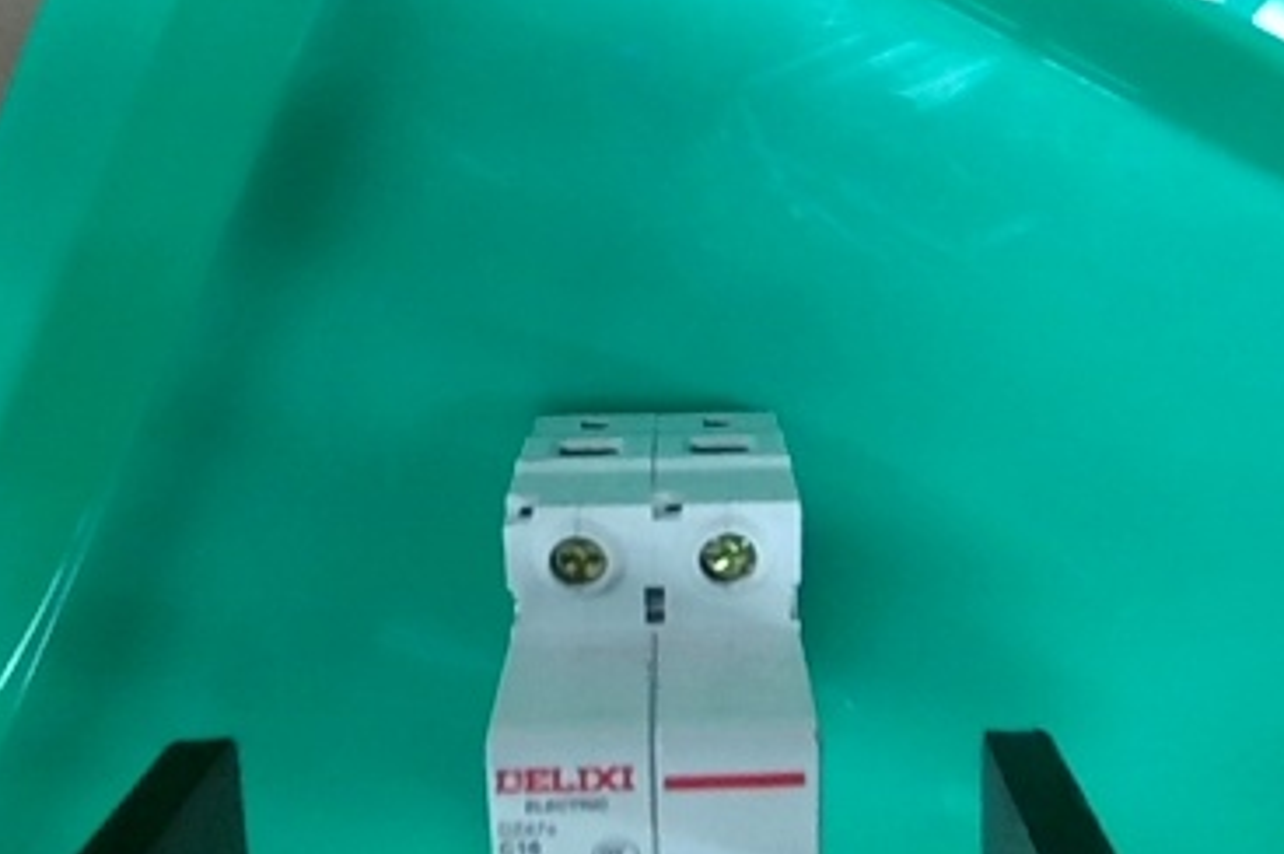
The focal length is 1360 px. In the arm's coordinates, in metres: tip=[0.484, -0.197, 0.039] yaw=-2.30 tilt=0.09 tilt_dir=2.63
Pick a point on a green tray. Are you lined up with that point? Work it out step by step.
Green tray: pixel (99, 131)
Going straight down, the gripper lands at: (611, 768)
Offset right in the picture ≈ -0.060 m
Offset up in the picture ≈ 0.076 m
Picture right, in the arm's axes = (cos(yaw), sin(yaw)) = (cos(-2.30), sin(-2.30)) = (-0.666, -0.746)
Picture up, in the arm's axes = (-sin(yaw), cos(yaw)) = (0.746, -0.666)
Move = offset right × picture right + offset up × picture up = -0.060 × (-0.666, -0.746) + 0.076 × (0.746, -0.666) = (0.097, -0.006) m
Goal = tip + move = (0.484, -0.197) + (0.097, -0.006) = (0.581, -0.203) m
Distance to move = √(0.097² + (-0.006)²) = 0.097 m
Lined up (within 0.02 m)? 0.097 ≥ 0.02, so no
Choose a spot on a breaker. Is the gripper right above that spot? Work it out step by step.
Breaker: pixel (659, 778)
Going straight down, the gripper lands at: (611, 768)
Offset right in the picture ≈ 0.006 m
Offset up in the picture ≈ 0.010 m
Picture right, in the arm's axes = (cos(yaw), sin(yaw)) = (cos(-2.30), sin(-2.30)) = (-0.666, -0.746)
Picture up, in the arm's axes = (-sin(yaw), cos(yaw)) = (0.746, -0.666)
Move = offset right × picture right + offset up × picture up = 0.006 × (-0.666, -0.746) + 0.010 × (0.746, -0.666) = (0.003, -0.011) m
Goal = tip + move = (0.484, -0.197) + (0.003, -0.011) = (0.487, -0.208) m
Distance to move = √(0.003² + (-0.011)²) = 0.011 m
Lined up (within 0.02 m)? 0.011 < 0.02, so yes
